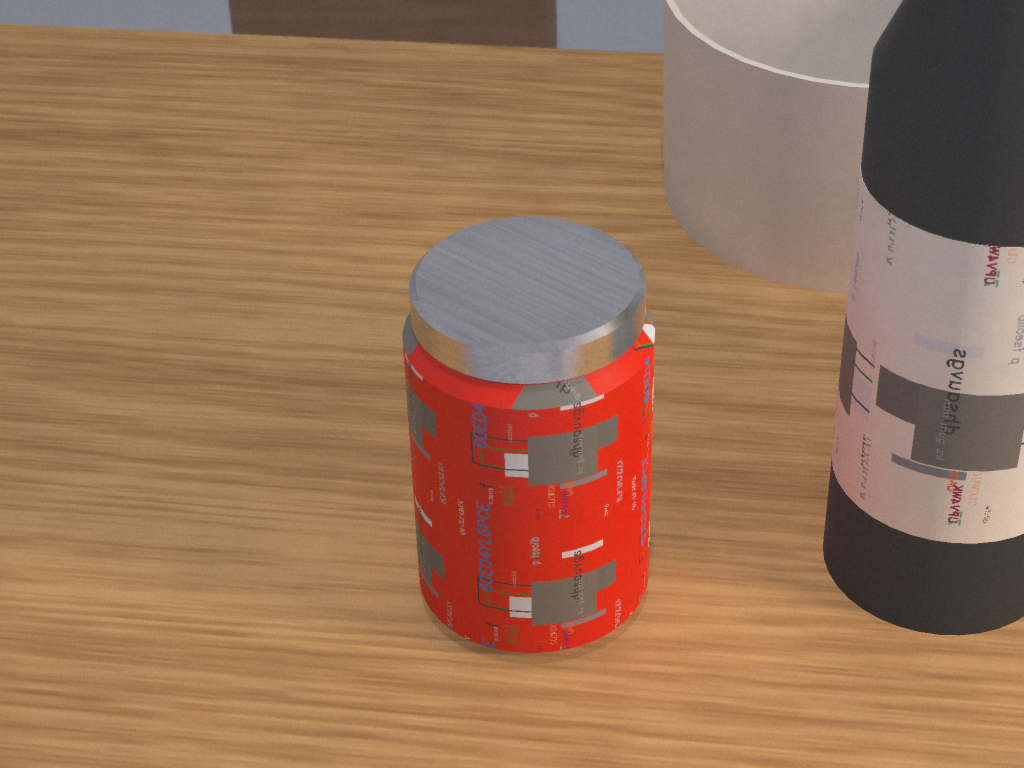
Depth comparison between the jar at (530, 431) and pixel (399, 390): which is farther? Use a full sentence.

Comparing pixel (399, 390) and the jar at (530, 431), the more distant object is pixel (399, 390).

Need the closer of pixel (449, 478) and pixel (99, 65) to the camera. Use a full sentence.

Out of pixel (449, 478) and pixel (99, 65), closest to the camera is pixel (449, 478).

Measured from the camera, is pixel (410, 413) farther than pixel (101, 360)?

no

